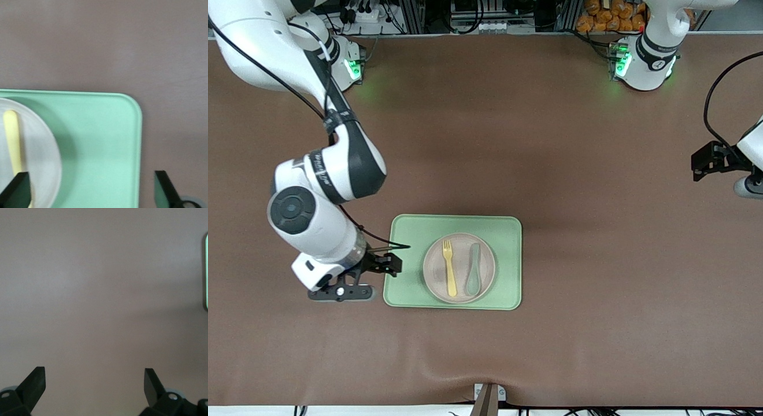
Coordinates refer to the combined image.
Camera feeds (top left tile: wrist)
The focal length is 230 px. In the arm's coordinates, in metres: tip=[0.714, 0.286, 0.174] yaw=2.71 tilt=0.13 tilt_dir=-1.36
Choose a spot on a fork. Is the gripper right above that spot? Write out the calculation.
Fork: pixel (13, 134)
Spot straight below the gripper: (108, 134)
Gap right in the picture ≈ -0.140 m
Gap up in the picture ≈ 0.000 m
Picture right, in the arm's axes = (cos(yaw), sin(yaw)) = (cos(2.71), sin(2.71)) = (-0.908, 0.418)
Picture up, in the arm's axes = (-sin(yaw), cos(yaw)) = (-0.418, -0.908)
Move = gap right × picture right + gap up × picture up = -0.140 × (-0.908, 0.418) + 0.000 × (-0.418, -0.908) = (0.127, -0.059) m
Goal = tip + move = (0.714, 0.286) + (0.127, -0.059) = (0.841, 0.227) m
Distance to move = √(0.127² + (-0.059)²) = 0.140 m
Lined up (within 0.02 m)? 0.140 ≥ 0.02, so no
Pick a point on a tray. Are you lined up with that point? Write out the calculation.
Tray: pixel (94, 146)
Spot straight below the gripper: (108, 134)
Gap right in the picture ≈ -0.020 m
Gap up in the picture ≈ -0.018 m
Picture right, in the arm's axes = (cos(yaw), sin(yaw)) = (cos(2.71), sin(2.71)) = (-0.908, 0.418)
Picture up, in the arm's axes = (-sin(yaw), cos(yaw)) = (-0.418, -0.908)
Move = gap right × picture right + gap up × picture up = -0.020 × (-0.908, 0.418) + (-0.018) × (-0.418, -0.908) = (0.026, 0.008) m
Goal = tip + move = (0.714, 0.286) + (0.026, 0.008) = (0.740, 0.294) m
Distance to move = √(0.026² + 0.008²) = 0.027 m
Lined up (within 0.02 m)? 0.027 ≥ 0.02, so no
